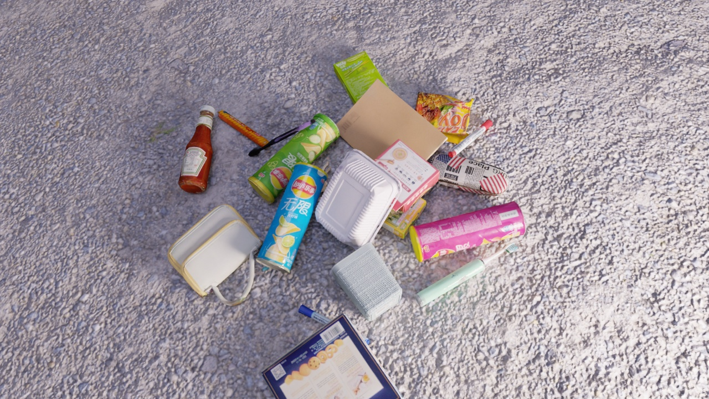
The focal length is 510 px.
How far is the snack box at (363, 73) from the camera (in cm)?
117.5
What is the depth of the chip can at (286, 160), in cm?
107.8
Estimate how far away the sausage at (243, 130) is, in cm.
114.8
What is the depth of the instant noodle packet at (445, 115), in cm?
111.2
